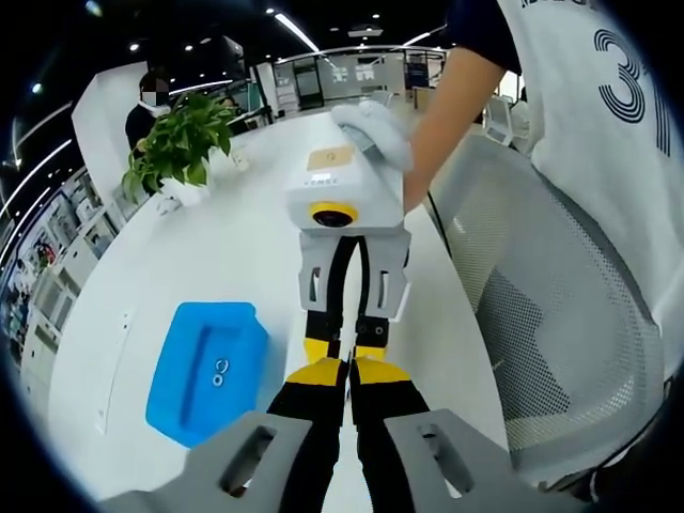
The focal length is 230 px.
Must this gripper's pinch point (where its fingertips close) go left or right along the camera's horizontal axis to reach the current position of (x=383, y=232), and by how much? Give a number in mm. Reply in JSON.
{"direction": "right", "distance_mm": 23}

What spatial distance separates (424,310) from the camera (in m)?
0.244

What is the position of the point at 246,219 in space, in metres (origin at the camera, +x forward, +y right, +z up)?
(0.445, -0.213, 0.080)

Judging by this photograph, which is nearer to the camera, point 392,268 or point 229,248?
point 392,268

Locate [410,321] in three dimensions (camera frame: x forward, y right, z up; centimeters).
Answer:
(23.8, 7.3, -7.2)

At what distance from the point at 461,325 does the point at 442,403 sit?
0.297 ft

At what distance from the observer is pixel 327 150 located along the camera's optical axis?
114 millimetres

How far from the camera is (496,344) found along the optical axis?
0.207 m

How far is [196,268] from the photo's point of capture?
35.5 centimetres

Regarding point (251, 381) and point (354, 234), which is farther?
point (251, 381)

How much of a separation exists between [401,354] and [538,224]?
227 millimetres

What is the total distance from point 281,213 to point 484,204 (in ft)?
1.209

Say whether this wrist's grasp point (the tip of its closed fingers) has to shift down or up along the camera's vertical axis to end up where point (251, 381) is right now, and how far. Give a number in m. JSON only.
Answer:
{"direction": "down", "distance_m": 0.068}

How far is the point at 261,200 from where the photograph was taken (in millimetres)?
495

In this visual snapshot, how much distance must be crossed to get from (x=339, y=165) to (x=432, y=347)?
0.198 meters

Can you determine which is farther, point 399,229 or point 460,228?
point 460,228

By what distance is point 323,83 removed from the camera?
4.714 metres

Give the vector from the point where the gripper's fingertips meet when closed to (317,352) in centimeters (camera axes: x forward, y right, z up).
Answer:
(4.1, -2.4, -1.2)

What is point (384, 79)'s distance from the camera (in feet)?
14.380

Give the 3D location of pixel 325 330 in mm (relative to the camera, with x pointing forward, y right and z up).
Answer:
(159, -15, -54)

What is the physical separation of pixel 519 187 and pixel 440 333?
0.700ft

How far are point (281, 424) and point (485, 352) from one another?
22.5 cm

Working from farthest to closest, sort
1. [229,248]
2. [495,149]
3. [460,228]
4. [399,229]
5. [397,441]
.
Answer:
[229,248]
[460,228]
[495,149]
[399,229]
[397,441]

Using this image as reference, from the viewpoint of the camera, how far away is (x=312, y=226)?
0.455 ft

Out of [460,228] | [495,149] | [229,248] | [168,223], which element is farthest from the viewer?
[168,223]

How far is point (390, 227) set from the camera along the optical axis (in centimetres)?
14.8

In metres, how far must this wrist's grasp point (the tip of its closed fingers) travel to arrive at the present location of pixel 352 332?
0.126
